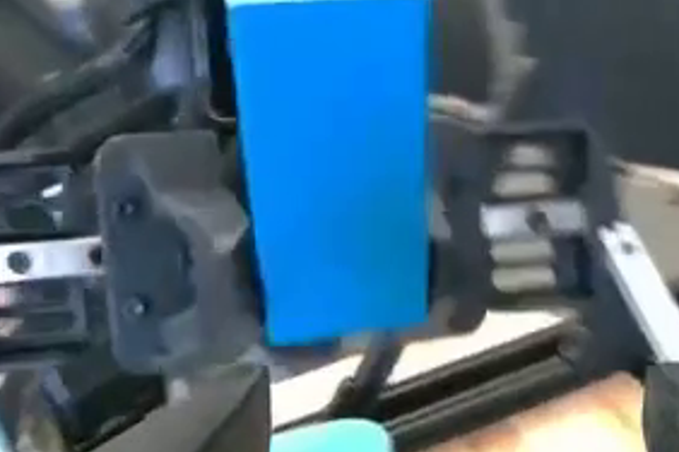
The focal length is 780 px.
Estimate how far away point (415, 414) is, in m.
0.563
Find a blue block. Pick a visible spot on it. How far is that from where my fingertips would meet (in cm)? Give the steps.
Where the fingertips would meet: pixel (467, 402), depth ≈ 11.0 cm
Blue block: pixel (328, 39), depth ≈ 12.2 cm
Ahead = object depth - fingertip depth = 12.2 - 11.0 = 1.2 cm
Right of the fingertips ≈ -2.0 cm
Down from the fingertips ≈ -5.4 cm
Total distance = √(ahead² + right² + down²) = √(1.2² + (-2.0)² + (-5.4)²) = 5.9 cm
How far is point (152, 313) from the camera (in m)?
0.189
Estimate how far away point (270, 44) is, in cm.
12.1
